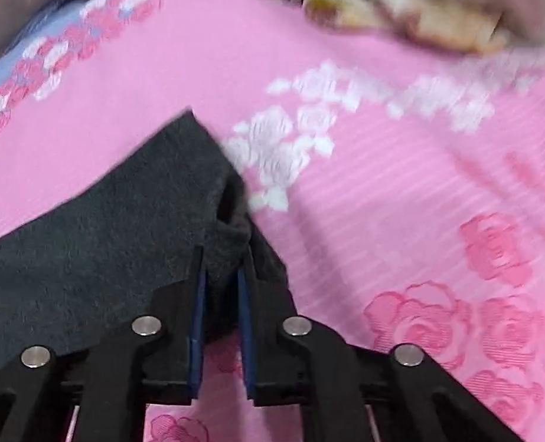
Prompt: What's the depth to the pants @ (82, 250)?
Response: Around 176 mm

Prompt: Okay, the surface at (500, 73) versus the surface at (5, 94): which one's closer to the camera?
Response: The surface at (500, 73)

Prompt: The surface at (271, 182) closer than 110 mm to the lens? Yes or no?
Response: No

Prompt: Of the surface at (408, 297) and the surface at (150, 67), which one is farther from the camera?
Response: The surface at (150, 67)

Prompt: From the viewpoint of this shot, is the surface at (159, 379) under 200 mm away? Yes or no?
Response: Yes

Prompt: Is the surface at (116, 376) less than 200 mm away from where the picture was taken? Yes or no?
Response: Yes

